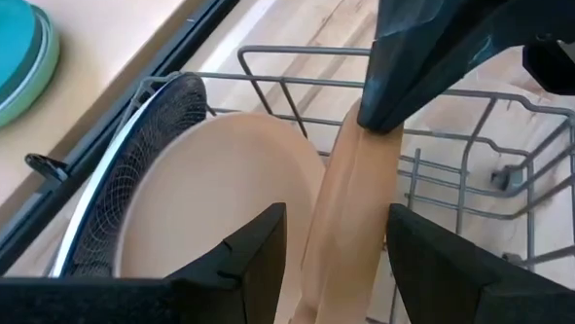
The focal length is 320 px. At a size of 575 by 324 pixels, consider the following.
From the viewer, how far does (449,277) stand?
62 mm

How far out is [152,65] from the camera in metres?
0.454

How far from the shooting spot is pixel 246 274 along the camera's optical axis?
0.205ft

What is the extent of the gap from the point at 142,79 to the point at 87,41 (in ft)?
0.539

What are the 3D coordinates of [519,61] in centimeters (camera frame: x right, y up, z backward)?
(23.9, 10.3, -31.4)

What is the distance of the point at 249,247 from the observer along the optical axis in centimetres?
7.2

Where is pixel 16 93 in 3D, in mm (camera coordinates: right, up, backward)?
(-396, 100, -468)

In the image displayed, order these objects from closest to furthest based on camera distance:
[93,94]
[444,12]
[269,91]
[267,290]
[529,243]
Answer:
[267,290] < [444,12] < [529,243] < [269,91] < [93,94]

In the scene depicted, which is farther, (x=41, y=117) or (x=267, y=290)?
(x=41, y=117)

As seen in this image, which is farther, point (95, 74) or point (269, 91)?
point (95, 74)

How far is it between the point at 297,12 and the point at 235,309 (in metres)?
0.430

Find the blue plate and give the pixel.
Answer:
[163,131]

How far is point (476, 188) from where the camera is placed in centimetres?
28.8

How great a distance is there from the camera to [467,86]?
0.322m

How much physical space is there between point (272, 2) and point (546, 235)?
16.35 inches

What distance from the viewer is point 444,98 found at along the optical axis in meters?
0.327

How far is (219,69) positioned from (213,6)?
0.104 metres

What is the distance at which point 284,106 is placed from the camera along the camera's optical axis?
376 mm
